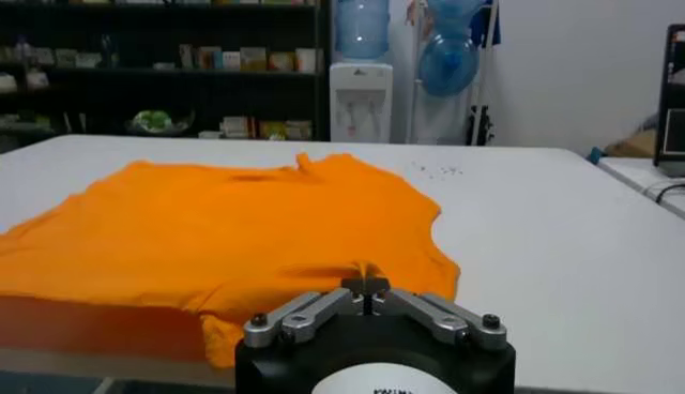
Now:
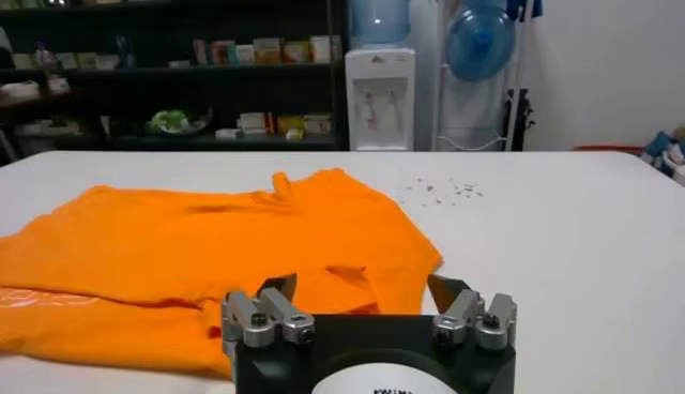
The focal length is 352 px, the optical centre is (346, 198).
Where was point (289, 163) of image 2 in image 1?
[302, 150]
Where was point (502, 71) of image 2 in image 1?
[466, 89]
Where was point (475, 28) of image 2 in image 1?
[445, 50]
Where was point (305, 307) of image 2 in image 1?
[348, 237]
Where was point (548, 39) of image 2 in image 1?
[505, 63]
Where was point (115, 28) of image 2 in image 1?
[97, 27]
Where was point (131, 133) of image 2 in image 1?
[109, 131]
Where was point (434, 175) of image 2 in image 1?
[423, 160]
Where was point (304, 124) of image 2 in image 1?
[286, 130]
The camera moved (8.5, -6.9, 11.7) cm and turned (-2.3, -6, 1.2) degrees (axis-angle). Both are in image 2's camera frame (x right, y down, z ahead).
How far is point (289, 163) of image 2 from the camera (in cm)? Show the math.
Same point in image 1: (302, 150)
Lens distortion: small
With the camera's turn undone = (302, 150) rotated by (2.3, 6, -1.2) degrees = (338, 136)
Parallax in x = 338 - 289 = 49 px
Pixels from centre = 338 - 346 = -8 px
Depth = (focal length * move right - pixels from centre * move ahead) / parallax = (352 * 8.5 - (-8) * 11.7) / 49 = (2992 - (-93.6)) / 49 = 3085.6 / 49 = 63.0 cm
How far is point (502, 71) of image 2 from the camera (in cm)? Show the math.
Same point in image 1: (466, 89)
Lens distortion: small
With the camera's turn undone = (466, 89) rotated by (2.3, 6, -1.2) degrees = (508, 65)
Parallax in x = 508 - 502 = 6 px, too small to triangulate
Depth ≈ 174.9 cm
